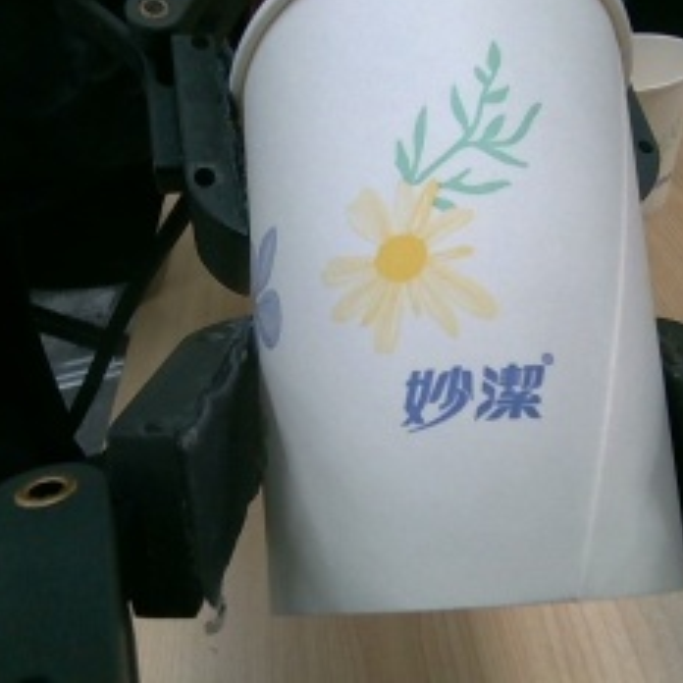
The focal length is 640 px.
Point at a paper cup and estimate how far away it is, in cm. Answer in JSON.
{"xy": [469, 487], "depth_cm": 6.8}
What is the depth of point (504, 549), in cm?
6.7
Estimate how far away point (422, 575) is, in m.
0.068
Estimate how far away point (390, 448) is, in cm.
7.1
